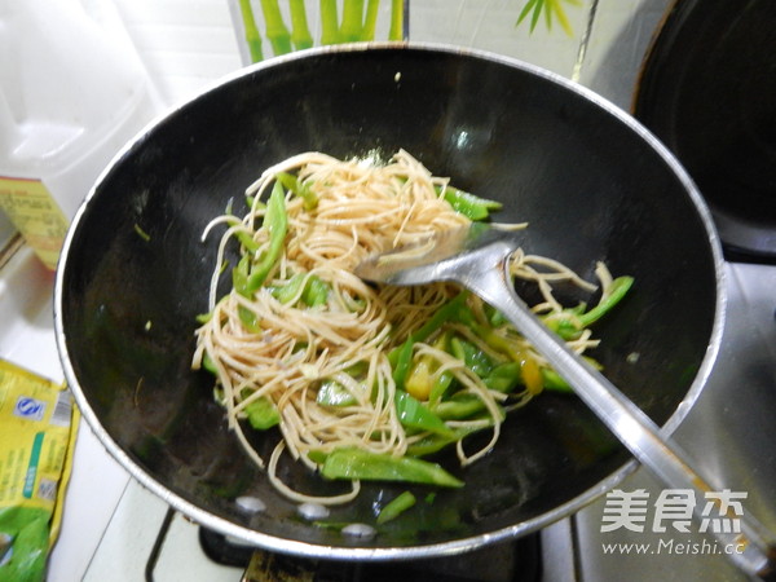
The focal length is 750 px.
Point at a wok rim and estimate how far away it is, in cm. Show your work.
Position in the image: (420, 549)
Opposite edges: (84, 414), (721, 243)
Apparent size = sqrt((721 - 84)^2 + (414 - 243)^2) = 660 px
Physical size: about 27.6 cm
Depth = focal length * physical size / apparent size = 750 * 27.6 / 660 = 31.4 cm
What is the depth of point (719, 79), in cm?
46.0
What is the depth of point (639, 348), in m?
0.383
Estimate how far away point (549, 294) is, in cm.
43.7
